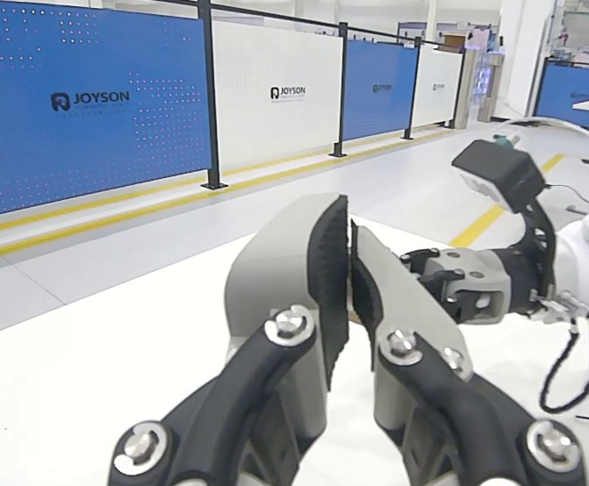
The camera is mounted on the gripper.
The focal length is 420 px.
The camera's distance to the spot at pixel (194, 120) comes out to 2.69 m.
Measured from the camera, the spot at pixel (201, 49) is 2.55 m away.
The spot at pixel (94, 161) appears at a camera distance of 2.33 m.
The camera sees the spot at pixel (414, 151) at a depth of 4.07 m.
